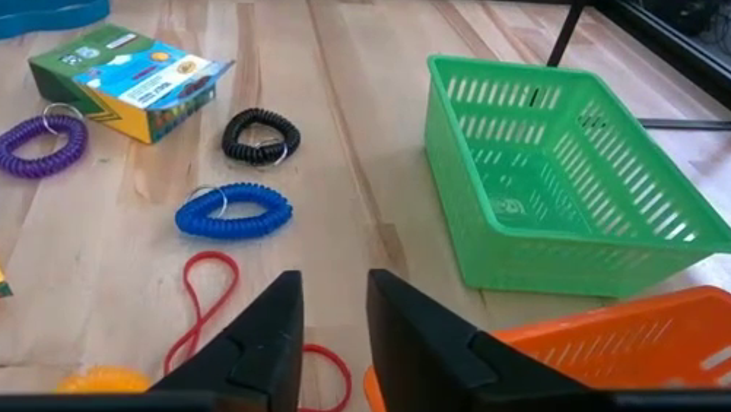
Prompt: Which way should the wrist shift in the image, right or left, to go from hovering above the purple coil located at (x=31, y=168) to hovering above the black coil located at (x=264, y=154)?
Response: right

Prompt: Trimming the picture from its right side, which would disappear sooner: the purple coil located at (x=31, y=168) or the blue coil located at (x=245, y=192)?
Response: the blue coil

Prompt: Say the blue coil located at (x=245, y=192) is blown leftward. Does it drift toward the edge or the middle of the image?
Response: the edge

